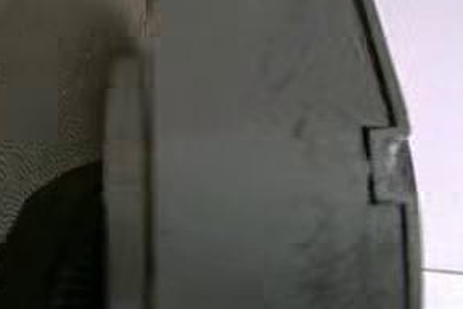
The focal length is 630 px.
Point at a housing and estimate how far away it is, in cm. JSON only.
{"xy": [246, 211], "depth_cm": 7.1}
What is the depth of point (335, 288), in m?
0.07
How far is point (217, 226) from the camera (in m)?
0.07
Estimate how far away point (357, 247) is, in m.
0.07
